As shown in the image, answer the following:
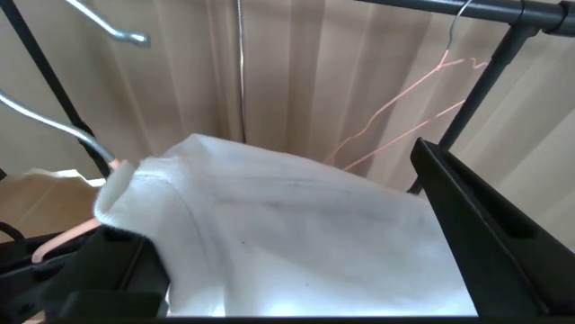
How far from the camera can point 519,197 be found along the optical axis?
883mm

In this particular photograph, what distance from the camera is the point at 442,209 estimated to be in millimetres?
122

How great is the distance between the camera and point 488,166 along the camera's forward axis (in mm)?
803

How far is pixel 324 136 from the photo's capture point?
0.84 metres
